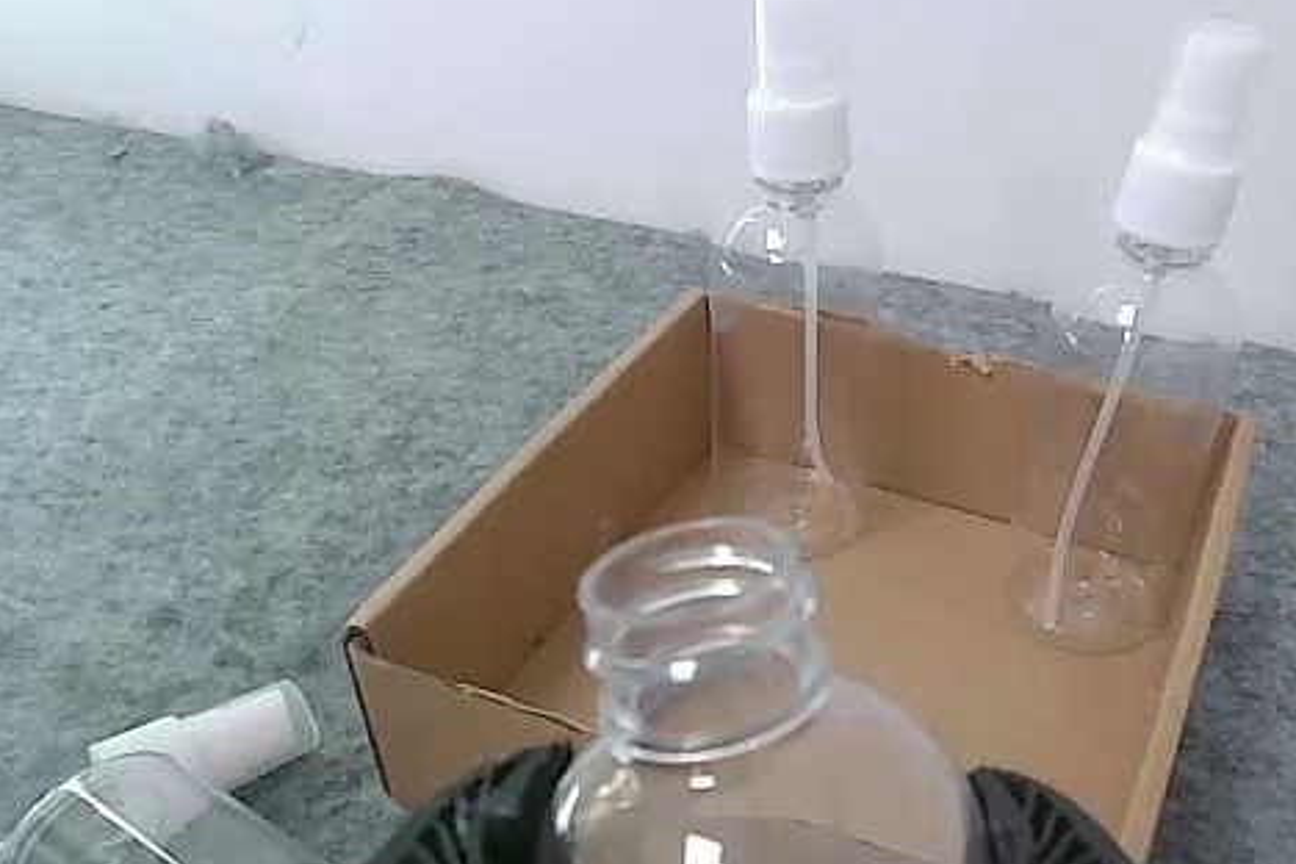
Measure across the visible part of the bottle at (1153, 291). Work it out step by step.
True size ≈ 14.2 cm
Edges: (1083, 652), (1205, 24)
Size in pixels = √((1205 − 1083)² + (652 − 24)²) = 640 px
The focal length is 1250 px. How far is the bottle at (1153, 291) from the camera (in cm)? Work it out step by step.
Depth = focal length × true size / size in pixels = 1250 × 14.2 / 640 = 27.7 cm
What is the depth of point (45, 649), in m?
0.312
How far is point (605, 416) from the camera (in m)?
0.301
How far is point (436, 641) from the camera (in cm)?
26.1
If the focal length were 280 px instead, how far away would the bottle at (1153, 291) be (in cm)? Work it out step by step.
Depth = focal length × true size / size in pixels = 280 × 14.2 / 640 = 6.2 cm
